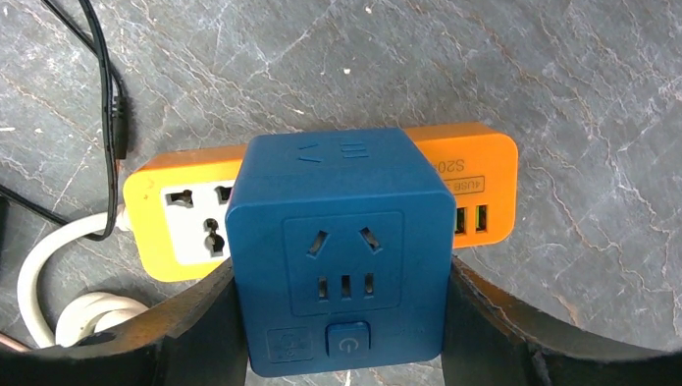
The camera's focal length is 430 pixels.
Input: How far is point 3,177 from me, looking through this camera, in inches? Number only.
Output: 7
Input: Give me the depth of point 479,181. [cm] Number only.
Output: 18
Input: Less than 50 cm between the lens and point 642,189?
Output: yes
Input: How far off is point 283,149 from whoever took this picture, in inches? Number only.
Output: 5
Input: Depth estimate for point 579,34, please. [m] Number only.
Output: 0.19
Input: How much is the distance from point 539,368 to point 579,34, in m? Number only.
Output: 0.18
